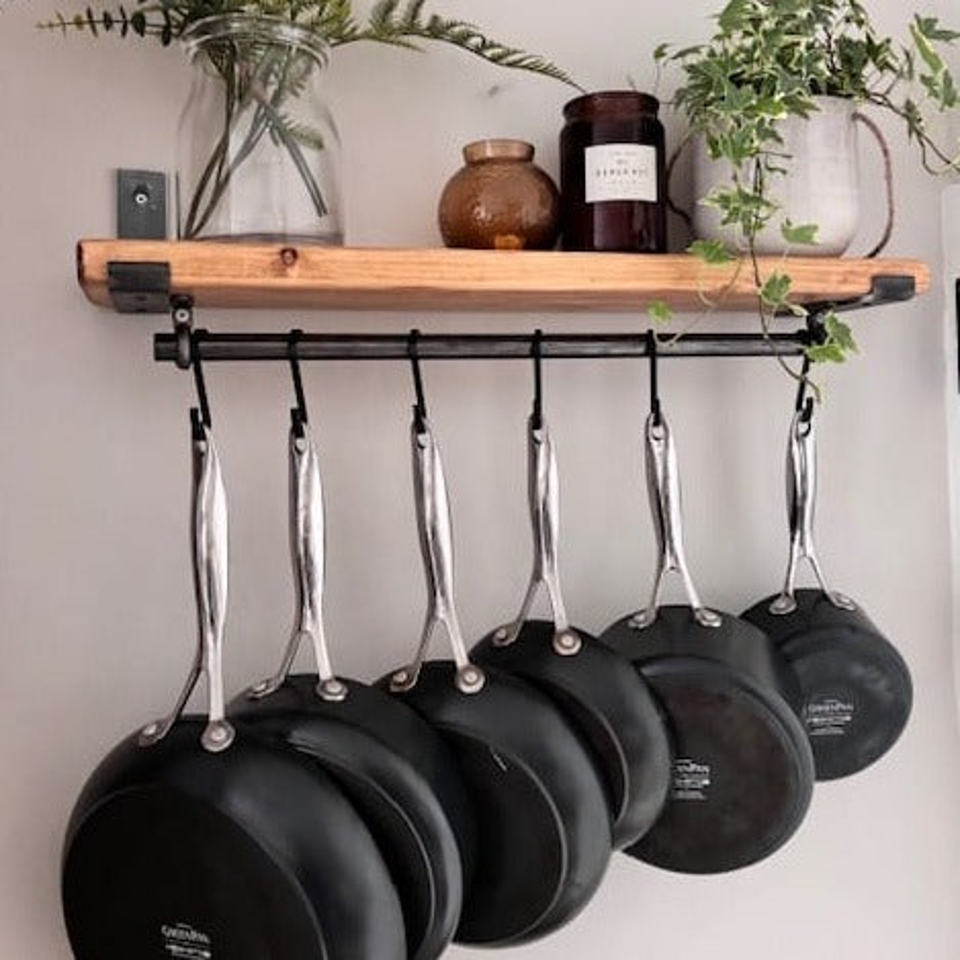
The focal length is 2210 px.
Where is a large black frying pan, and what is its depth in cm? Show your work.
Location: (365, 735)
Edge pixels: (295, 367), (447, 944)
Span in the image = sqrt((447 - 295)^2 + (944 - 367)^2) = 597 px
True span: about 43.2 cm
Distance from the camera = focal length * true span / span in the image = 2210 * 43.2 / 597 = 159.9 cm
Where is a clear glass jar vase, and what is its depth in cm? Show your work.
Location: (256, 136)
Edge pixels: (246, 15), (269, 240)
Span in the image = sqrt((269 - 246)^2 + (240 - 15)^2) = 226 px
True span: about 16.3 cm
Distance from the camera = focal length * true span / span in the image = 2210 * 16.3 / 226 = 159.4 cm
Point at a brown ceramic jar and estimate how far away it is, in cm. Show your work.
Location: (500, 199)
Edge pixels: (443, 193), (559, 207)
Span in the image = sqrt((559 - 443)^2 + (207 - 193)^2) = 117 px
True span: about 8.9 cm
Distance from the camera = focal length * true span / span in the image = 2210 * 8.9 / 117 = 168.1 cm
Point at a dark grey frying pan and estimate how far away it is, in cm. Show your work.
Location: (502, 756)
Edge pixels: (416, 367), (555, 928)
Span in the image = sqrt((555 - 416)^2 + (928 - 367)^2) = 578 px
True span: about 43.4 cm
Distance from the camera = focal length * true span / span in the image = 2210 * 43.4 / 578 = 165.9 cm
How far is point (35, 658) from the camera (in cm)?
167.5
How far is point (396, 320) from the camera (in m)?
1.774
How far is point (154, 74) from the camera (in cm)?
169.7
